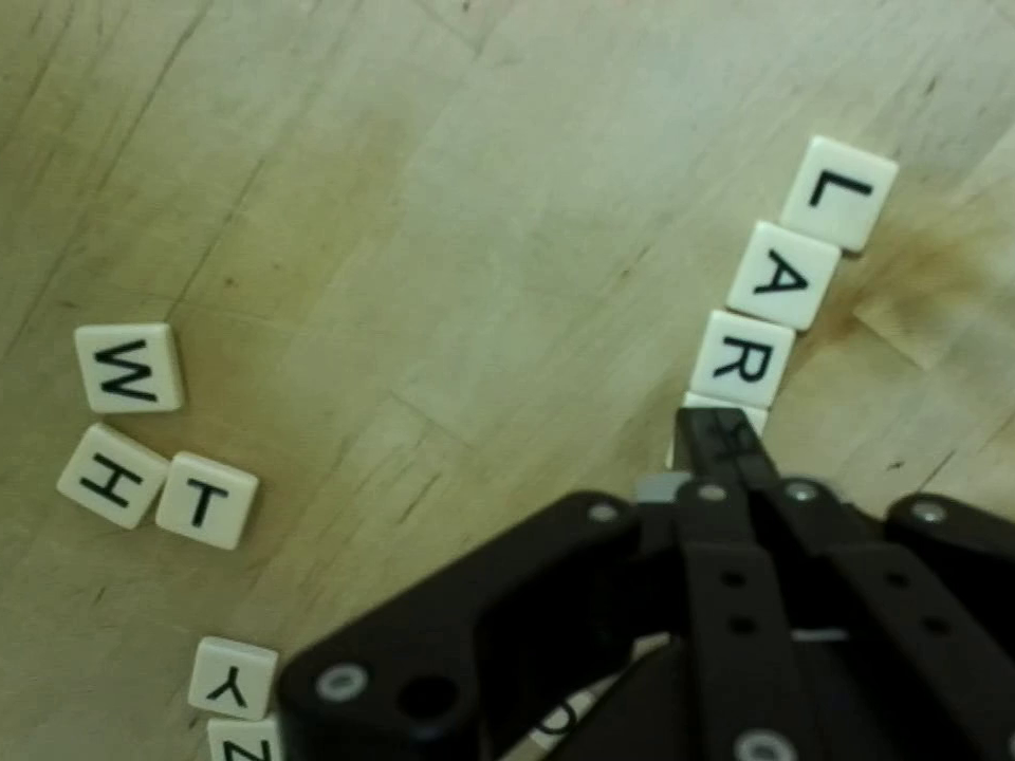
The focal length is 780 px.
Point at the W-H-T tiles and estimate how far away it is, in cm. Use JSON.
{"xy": [128, 370], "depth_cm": 16.4}
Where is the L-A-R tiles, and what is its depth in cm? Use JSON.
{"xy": [782, 276], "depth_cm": 16.1}
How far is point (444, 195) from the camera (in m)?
0.158
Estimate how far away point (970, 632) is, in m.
0.087
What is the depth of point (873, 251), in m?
0.163
